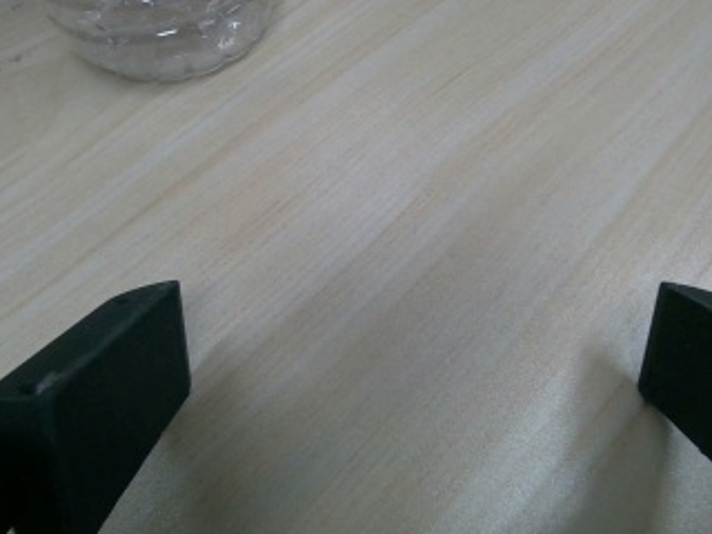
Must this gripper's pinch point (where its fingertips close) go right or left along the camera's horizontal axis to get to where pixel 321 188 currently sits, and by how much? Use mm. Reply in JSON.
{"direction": "left", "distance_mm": 22}

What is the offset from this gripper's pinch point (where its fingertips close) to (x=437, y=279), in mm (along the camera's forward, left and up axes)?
(-5, -5, 5)

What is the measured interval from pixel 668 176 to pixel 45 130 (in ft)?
0.54

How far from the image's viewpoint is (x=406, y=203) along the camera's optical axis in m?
0.12

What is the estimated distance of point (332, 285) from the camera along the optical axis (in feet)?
0.36

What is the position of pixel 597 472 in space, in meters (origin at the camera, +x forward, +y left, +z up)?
(0.088, -0.045, -0.039)

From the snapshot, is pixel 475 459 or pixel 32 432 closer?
pixel 32 432

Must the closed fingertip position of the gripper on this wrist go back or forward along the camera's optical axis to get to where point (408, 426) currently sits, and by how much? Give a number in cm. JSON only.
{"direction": "back", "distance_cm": 1.9}

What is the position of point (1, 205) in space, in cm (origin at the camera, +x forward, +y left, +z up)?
(12.1, 8.8, 1.5)

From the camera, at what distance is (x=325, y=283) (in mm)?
109

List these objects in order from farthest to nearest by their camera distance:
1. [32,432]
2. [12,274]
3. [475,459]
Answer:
[12,274] → [475,459] → [32,432]

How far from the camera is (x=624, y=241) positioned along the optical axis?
0.11m

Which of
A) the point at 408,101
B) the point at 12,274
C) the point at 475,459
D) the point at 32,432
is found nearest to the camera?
the point at 32,432

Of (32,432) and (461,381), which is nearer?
(32,432)

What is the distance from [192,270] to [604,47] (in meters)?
0.13

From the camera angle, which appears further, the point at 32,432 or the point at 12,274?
the point at 12,274

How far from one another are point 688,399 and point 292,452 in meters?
0.07

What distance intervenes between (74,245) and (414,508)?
0.10 meters

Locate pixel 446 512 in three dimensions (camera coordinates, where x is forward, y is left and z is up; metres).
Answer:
(0.087, -0.016, -0.045)

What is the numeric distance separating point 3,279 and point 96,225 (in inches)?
0.90

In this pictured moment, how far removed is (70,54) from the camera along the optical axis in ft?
0.48

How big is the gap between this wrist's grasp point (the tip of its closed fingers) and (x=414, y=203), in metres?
0.02

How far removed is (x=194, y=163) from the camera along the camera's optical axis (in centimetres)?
12.6

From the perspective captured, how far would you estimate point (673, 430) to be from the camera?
0.09 metres

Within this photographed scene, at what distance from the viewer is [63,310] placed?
0.354 feet

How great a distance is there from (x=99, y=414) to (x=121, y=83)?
11.1 cm

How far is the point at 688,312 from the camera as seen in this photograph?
0.07 m
